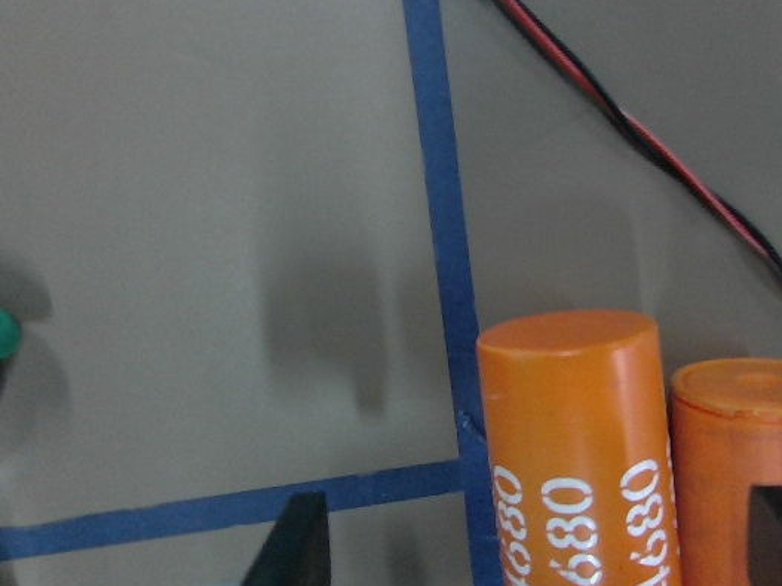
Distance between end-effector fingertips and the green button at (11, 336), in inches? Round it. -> About 6 in.
